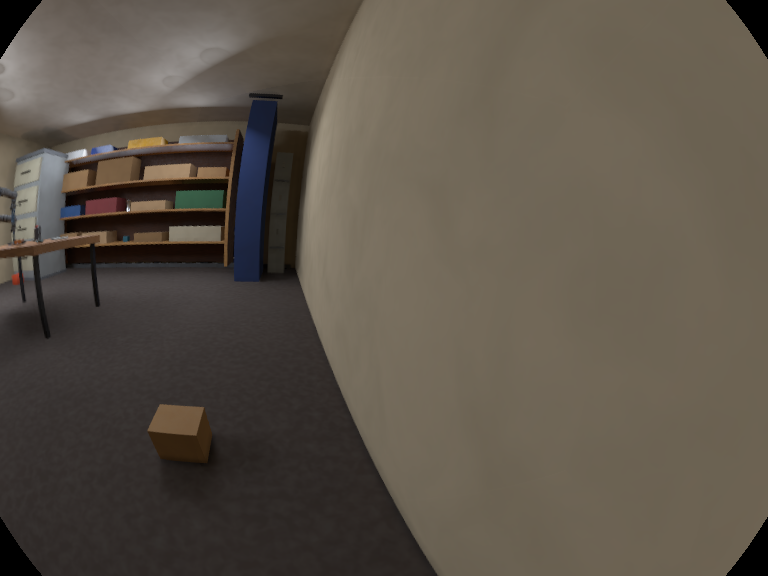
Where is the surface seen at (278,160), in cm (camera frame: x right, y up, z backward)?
(-187.2, 226.3, -416.4)

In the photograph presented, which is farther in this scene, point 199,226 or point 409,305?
point 199,226

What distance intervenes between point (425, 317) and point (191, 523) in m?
1.006

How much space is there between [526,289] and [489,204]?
161 millimetres

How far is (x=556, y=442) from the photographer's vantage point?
10.73 inches

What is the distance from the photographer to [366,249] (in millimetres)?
1024

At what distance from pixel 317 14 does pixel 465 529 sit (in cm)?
338.0

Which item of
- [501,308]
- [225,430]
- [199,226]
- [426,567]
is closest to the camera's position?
[501,308]

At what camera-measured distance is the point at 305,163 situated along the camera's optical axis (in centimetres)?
447.8

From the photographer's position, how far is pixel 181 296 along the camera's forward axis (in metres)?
2.642

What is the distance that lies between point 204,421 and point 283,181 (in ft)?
14.156

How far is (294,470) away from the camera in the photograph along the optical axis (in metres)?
0.835

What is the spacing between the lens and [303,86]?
3037mm

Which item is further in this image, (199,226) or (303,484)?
(199,226)

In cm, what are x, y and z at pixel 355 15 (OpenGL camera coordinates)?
(-26.5, 253.0, -157.3)

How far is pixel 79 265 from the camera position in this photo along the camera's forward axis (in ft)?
10.470

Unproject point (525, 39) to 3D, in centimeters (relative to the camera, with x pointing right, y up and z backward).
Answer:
(24.2, 42.5, -27.3)

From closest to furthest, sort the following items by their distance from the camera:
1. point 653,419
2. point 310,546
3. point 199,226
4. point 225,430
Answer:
1. point 653,419
2. point 310,546
3. point 225,430
4. point 199,226

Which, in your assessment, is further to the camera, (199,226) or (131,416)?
(199,226)

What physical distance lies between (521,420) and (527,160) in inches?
15.45

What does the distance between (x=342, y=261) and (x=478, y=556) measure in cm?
133.4

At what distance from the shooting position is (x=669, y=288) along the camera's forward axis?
0.159 m

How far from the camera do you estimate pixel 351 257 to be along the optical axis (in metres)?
1.225
